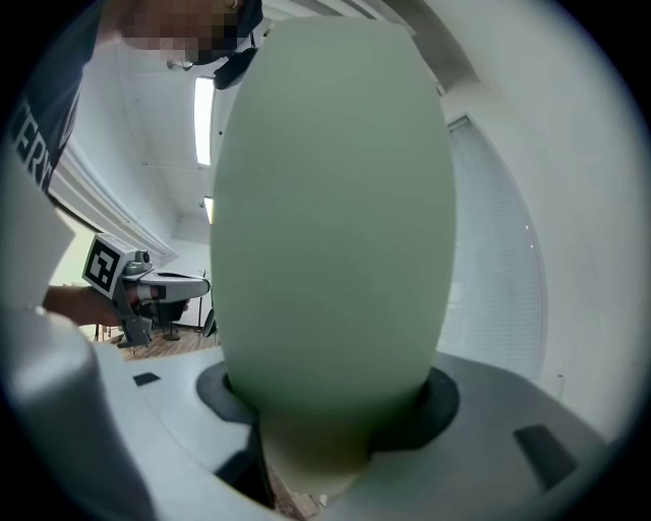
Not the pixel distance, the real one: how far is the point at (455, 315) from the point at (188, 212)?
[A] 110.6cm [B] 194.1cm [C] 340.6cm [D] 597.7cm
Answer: D
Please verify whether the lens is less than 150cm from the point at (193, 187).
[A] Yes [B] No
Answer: B
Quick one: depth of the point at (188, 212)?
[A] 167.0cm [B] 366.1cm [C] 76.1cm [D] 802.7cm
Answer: B
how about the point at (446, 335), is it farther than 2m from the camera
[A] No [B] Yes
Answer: A
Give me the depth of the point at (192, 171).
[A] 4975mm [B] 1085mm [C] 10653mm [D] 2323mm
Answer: D
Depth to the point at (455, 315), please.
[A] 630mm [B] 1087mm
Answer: A
